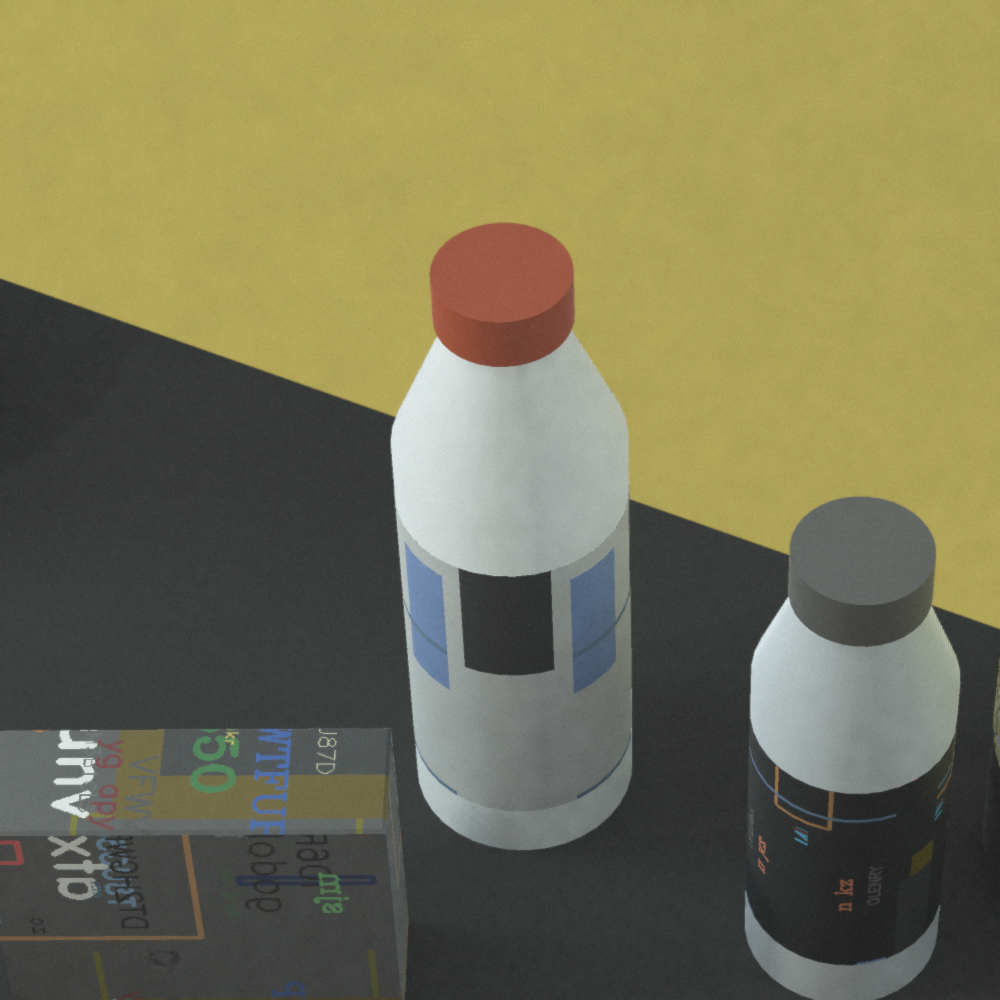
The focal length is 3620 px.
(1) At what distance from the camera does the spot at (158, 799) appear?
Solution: It's 78 cm away.
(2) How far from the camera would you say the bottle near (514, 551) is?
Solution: It's 78 cm away.
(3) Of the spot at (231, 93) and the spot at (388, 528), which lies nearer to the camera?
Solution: the spot at (388, 528)
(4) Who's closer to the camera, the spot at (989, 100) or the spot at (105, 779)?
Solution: The spot at (105, 779), by the look of it.
